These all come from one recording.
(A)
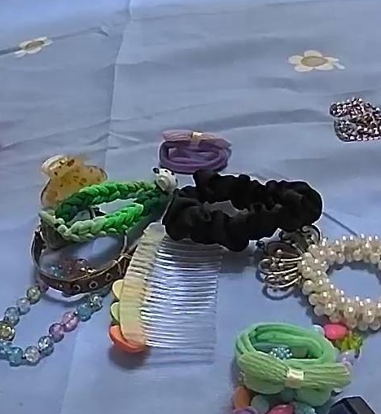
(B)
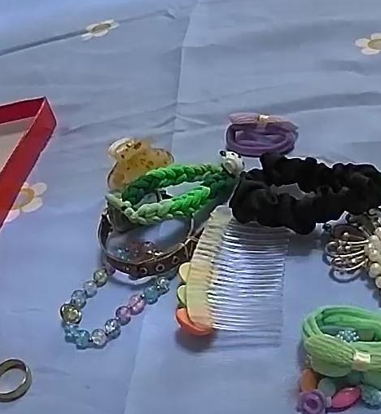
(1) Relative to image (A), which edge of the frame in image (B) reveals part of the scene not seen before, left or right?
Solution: Left
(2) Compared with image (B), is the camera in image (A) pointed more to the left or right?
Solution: Right
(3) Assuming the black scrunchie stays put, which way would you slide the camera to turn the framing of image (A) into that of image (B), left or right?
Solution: Left
